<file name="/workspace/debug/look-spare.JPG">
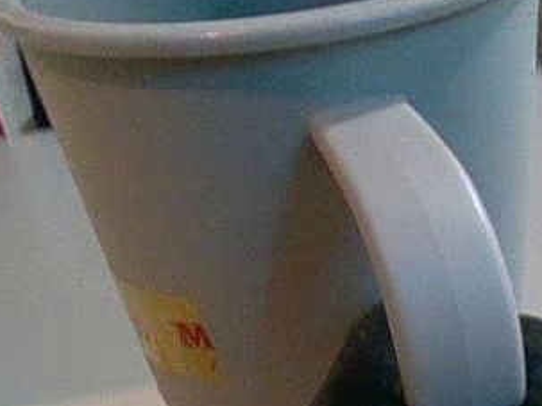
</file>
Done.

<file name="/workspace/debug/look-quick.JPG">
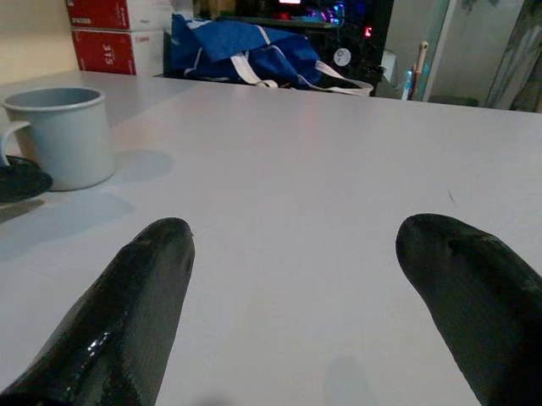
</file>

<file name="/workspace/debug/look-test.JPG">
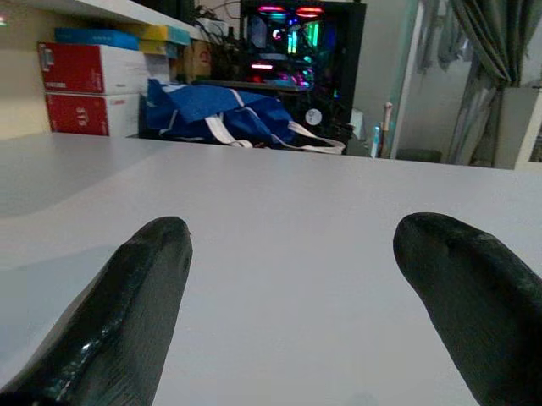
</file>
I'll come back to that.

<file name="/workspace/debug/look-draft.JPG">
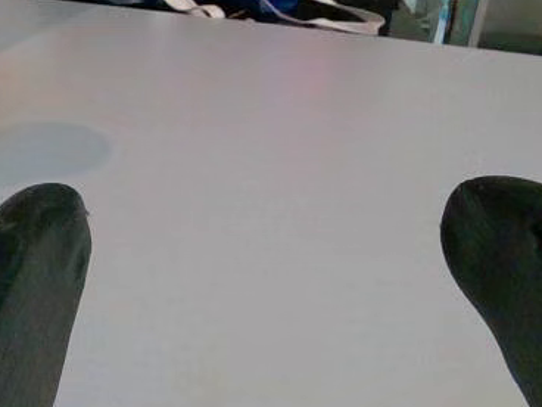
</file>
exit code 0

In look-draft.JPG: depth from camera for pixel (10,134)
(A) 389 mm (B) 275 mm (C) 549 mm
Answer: (A) 389 mm
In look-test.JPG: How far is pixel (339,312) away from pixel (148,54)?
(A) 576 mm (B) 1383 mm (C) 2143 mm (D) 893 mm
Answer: (D) 893 mm
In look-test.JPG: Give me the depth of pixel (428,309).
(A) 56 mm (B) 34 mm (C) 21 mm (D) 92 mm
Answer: (D) 92 mm
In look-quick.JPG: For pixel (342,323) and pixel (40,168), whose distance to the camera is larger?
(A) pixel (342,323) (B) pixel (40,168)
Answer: (B) pixel (40,168)
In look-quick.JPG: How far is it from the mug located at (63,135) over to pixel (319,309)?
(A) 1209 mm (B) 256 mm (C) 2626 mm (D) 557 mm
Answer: (B) 256 mm
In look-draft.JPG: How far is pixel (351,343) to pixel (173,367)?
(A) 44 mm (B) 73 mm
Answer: (B) 73 mm
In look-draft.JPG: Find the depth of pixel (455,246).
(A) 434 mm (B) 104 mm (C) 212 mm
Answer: (B) 104 mm
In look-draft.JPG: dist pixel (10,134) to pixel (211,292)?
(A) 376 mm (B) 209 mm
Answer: (B) 209 mm
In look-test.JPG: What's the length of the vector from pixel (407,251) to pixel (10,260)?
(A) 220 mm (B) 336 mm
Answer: (B) 336 mm
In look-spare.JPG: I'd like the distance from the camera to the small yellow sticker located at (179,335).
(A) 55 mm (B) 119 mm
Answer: (B) 119 mm
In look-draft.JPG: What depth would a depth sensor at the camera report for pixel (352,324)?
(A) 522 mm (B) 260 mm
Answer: (B) 260 mm
